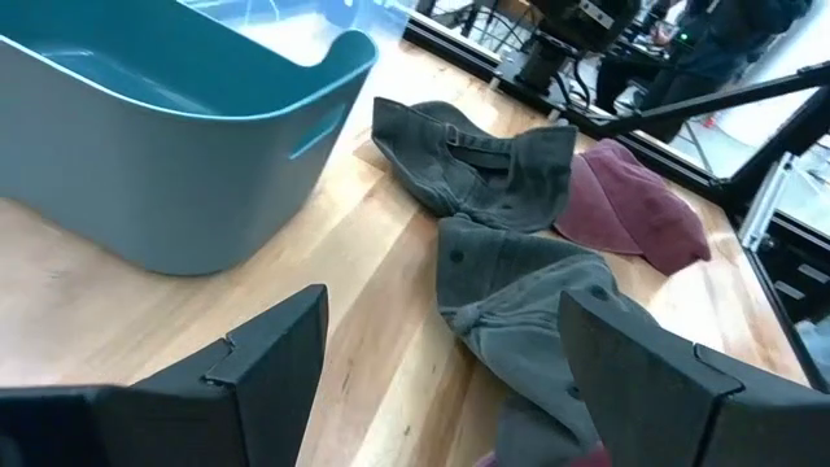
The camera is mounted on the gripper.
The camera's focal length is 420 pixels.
How far ahead along the tool axis is the grey-green cap @ (532, 299) from the TCP? Roughly is fine.

Approximately 0.10 m.

How much left-right adjustment before the fingers are lined up with the grey-green cap @ (532, 299)? Roughly is fine.

My estimate is 0.05 m to the right.

